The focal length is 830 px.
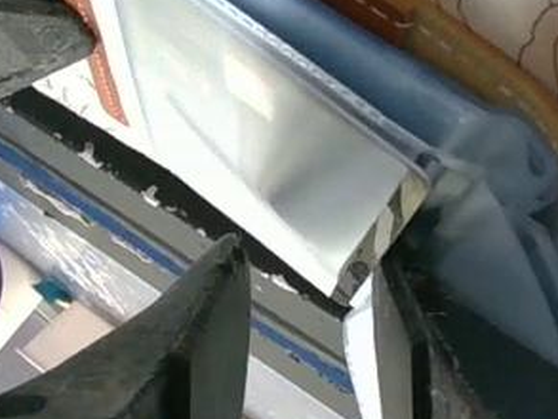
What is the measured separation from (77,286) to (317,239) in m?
0.497

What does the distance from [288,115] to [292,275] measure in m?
0.116

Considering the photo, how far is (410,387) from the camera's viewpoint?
0.089m

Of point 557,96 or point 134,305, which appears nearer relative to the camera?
point 557,96

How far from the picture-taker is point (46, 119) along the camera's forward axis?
27.2 cm

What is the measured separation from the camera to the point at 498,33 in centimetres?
8.9

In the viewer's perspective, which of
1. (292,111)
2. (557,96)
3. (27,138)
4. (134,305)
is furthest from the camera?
(134,305)

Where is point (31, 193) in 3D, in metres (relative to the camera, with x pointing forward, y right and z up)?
(0.363, -0.107, 0.008)

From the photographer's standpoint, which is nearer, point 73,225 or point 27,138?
point 27,138

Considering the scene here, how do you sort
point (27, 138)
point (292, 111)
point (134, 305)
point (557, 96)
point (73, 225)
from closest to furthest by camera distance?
1. point (557, 96)
2. point (292, 111)
3. point (27, 138)
4. point (73, 225)
5. point (134, 305)

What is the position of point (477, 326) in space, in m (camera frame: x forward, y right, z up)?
(0.100, 0.024, -0.014)

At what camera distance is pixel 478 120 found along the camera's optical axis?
3.62 inches

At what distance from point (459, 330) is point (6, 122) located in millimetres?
243

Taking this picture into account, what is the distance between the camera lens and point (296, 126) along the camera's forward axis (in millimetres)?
118

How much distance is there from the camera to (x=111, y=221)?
0.322 meters

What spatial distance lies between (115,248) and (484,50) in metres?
0.265

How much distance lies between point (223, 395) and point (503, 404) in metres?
0.046

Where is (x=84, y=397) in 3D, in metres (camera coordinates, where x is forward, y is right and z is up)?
(0.080, -0.018, -0.017)

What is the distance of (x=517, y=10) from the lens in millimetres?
84

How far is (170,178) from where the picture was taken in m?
0.244

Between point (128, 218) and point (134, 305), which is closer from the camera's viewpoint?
point (128, 218)

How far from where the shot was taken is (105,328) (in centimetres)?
71.7

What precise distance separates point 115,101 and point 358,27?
95 mm
